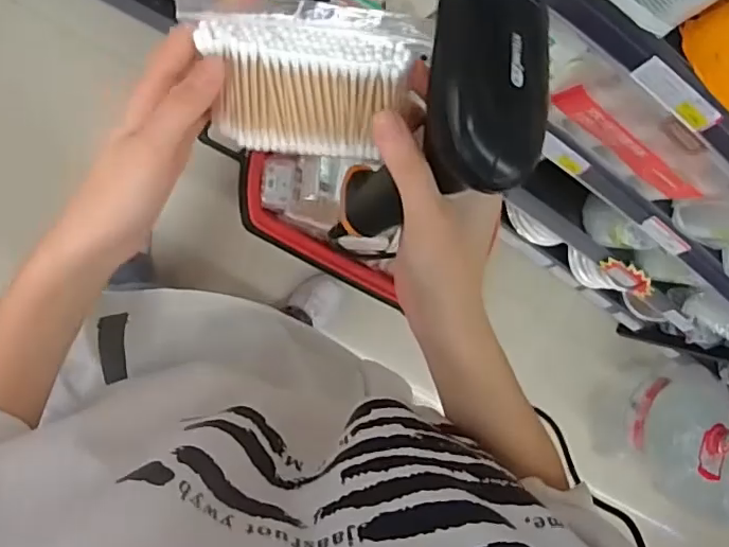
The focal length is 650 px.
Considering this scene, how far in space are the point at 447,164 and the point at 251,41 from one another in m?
0.108

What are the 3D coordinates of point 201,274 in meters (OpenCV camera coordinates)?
(-0.370, 0.003, 1.456)

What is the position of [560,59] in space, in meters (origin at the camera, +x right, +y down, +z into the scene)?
(0.214, -0.213, 0.636)

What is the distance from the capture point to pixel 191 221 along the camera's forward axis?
1.482 meters

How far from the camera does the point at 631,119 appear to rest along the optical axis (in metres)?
0.704

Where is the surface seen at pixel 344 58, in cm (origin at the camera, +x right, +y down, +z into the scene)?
(-0.7, -9.8, 28.8)

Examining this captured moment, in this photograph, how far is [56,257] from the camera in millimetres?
295

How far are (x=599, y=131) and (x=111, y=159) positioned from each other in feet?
2.123

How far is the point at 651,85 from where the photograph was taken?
1.837ft

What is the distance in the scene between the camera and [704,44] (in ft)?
1.610

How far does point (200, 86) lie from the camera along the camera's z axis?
28.7cm

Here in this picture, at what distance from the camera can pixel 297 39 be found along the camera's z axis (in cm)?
29.0

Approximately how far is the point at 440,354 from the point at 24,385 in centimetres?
23.9

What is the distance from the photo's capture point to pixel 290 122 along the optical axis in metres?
0.328

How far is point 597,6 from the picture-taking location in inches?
20.02

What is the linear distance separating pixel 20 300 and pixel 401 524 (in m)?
0.222
